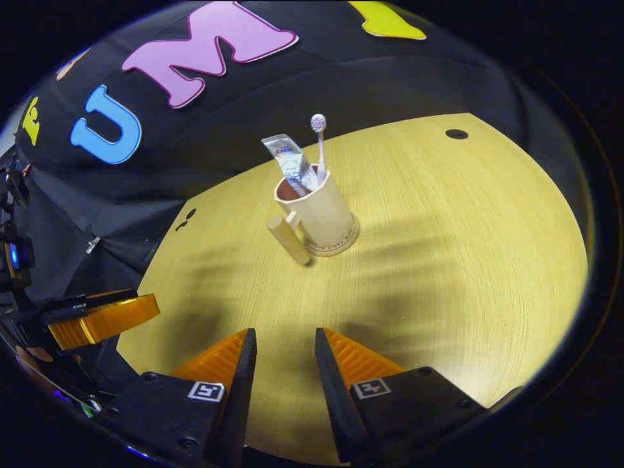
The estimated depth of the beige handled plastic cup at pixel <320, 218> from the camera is 25.0 centimetres.
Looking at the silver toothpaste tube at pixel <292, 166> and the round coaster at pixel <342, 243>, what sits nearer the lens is the silver toothpaste tube.
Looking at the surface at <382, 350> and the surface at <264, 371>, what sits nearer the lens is the surface at <382, 350>.
